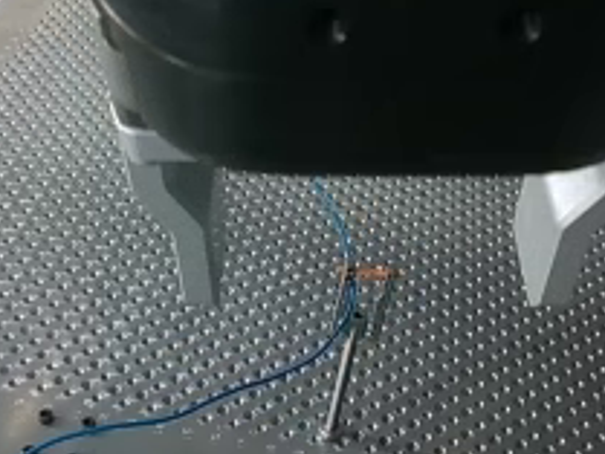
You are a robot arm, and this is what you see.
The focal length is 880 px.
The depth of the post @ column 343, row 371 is 23.9 in.
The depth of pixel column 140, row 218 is 30.8 in.
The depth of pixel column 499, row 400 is 26.5 in.
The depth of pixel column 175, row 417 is 24.6 in.
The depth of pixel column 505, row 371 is 27.4 in.
